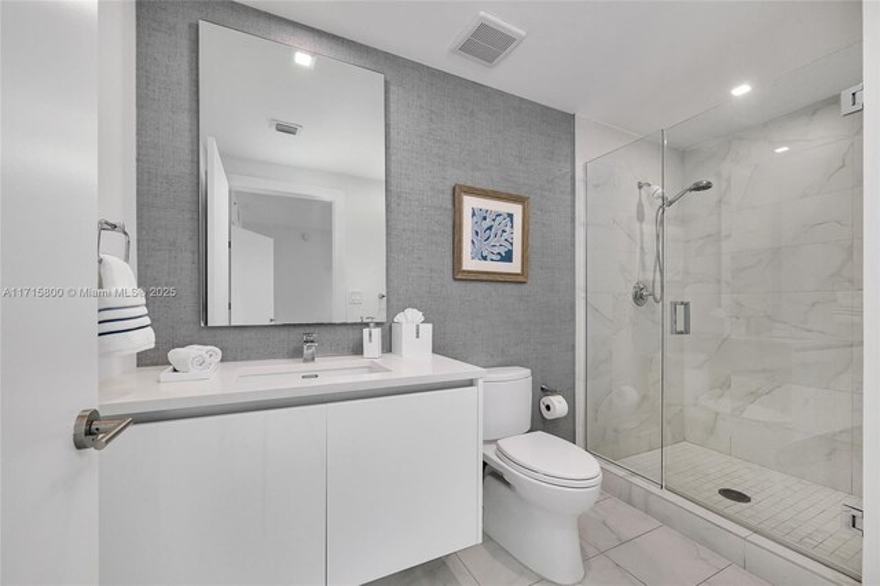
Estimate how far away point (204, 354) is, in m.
1.282
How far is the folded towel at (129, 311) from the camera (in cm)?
98.3
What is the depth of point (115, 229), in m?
1.051
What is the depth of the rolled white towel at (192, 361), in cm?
118.9
